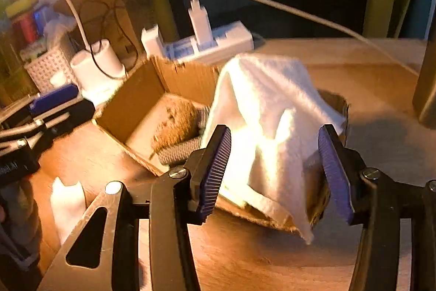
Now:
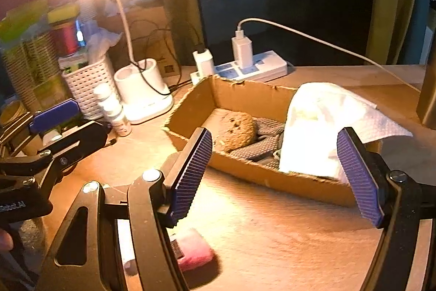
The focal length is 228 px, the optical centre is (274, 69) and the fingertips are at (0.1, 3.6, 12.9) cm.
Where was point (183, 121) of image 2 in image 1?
[119, 112]
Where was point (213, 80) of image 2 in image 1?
[155, 61]
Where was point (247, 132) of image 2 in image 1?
[181, 126]
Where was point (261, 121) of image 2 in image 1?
[206, 110]
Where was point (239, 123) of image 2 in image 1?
[175, 114]
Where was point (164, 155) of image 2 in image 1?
[110, 149]
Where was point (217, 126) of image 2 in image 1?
[159, 117]
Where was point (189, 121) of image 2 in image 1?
[128, 111]
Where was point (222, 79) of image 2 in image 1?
[164, 60]
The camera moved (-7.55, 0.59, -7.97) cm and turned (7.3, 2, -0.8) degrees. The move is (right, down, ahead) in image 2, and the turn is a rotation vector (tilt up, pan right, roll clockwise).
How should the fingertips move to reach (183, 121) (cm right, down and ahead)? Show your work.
Same point in image 1: (119, 112)
Lens distortion: too large to triangulate
Estimated depth ≈ 30.8 cm
Right of the camera ≈ -13.3 cm
Down from the camera ≈ 7.5 cm
From the fingertips = (right, down, depth) - fingertips = (-13.3, 7.5, 30.8) - (0.1, 3.6, 12.9) = (-13.4, 3.9, 17.9) cm
Would the fingertips close on that exact spot? no
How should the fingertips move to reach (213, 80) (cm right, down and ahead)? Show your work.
Same point in image 1: (155, 61)
Lens distortion: too large to triangulate
Estimated depth ≈ 36.0 cm
Right of the camera ≈ -9.9 cm
Down from the camera ≈ 1.6 cm
From the fingertips = (right, down, depth) - fingertips = (-9.9, 1.6, 36.0) - (0.1, 3.6, 12.9) = (-10.0, -2.0, 23.1) cm
Would the fingertips close on that exact spot? no
